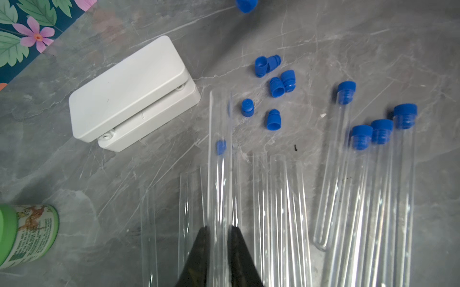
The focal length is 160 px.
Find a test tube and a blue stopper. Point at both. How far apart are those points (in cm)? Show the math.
Test tube: at (339, 129), depth ≈ 17.2 cm
Blue stopper: at (273, 120), depth ≈ 17.5 cm
Gap across the image ≈ 7.0 cm
Depth gap = 17.5 − 17.2 = 0.3 cm
Straight-line distance = √(gap across the image² + depth gap²) = √(7.0² + 0.3²) = 7.0 cm
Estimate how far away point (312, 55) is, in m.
0.203
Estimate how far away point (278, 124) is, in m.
0.181
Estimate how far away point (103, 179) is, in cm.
21.5
